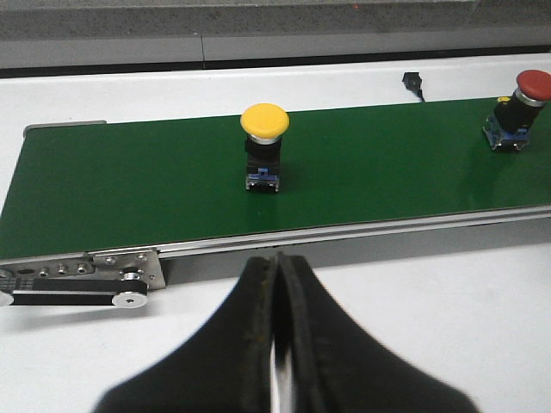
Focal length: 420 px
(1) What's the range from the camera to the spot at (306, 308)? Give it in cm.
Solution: Estimated at 8.8cm.
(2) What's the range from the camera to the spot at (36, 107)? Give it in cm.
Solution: Estimated at 53.4cm.
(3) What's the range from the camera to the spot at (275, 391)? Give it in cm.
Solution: Estimated at 23.2cm.
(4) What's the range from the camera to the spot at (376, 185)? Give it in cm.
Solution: Estimated at 38.8cm.
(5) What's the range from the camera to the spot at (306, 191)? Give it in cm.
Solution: Estimated at 38.0cm.
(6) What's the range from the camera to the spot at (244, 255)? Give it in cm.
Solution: Estimated at 41.6cm.
